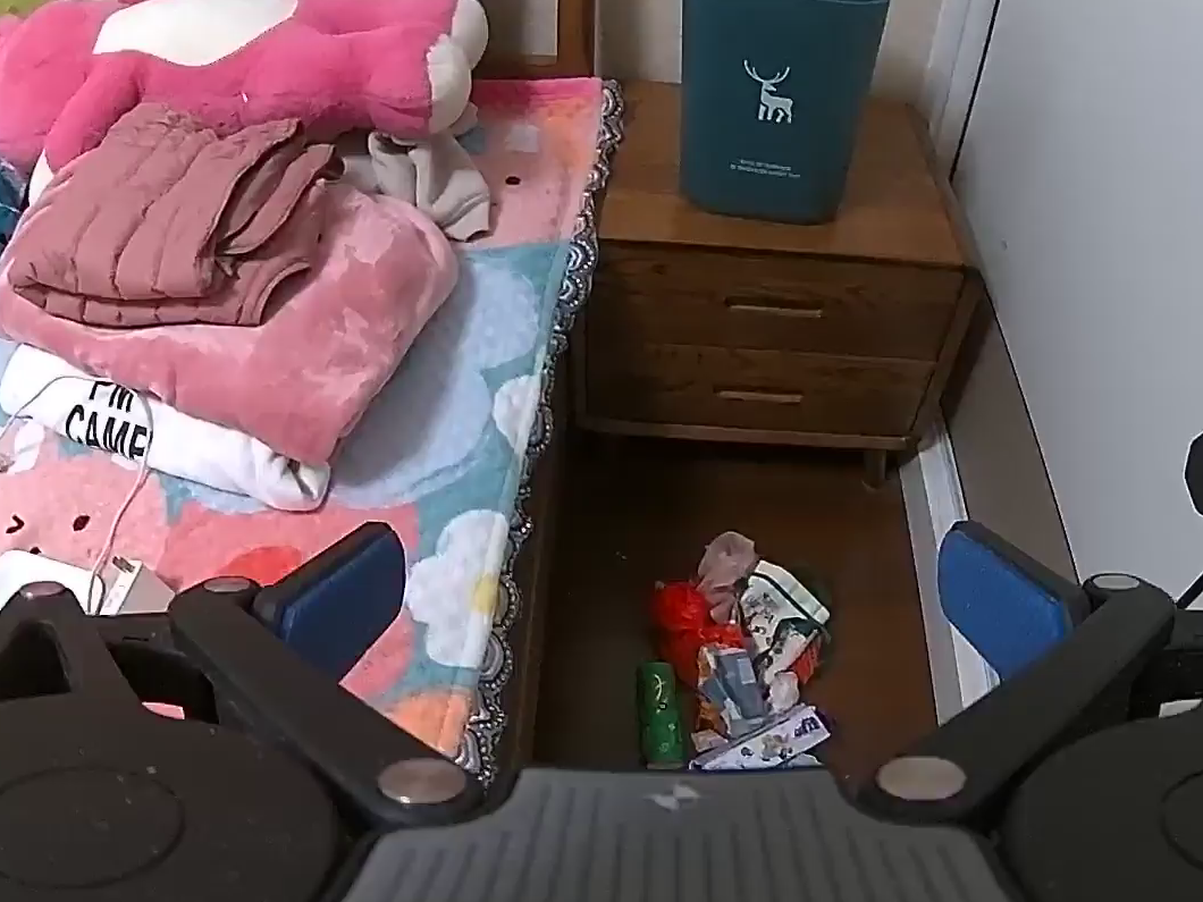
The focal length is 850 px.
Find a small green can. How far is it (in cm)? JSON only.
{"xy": [659, 705], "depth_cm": 94.9}
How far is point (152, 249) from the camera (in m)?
0.58
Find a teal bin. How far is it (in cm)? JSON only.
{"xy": [780, 14], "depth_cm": 77.2}
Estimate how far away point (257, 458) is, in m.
0.61
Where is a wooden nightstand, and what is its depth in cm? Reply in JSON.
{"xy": [723, 326], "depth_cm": 103.6}
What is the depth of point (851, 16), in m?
0.78
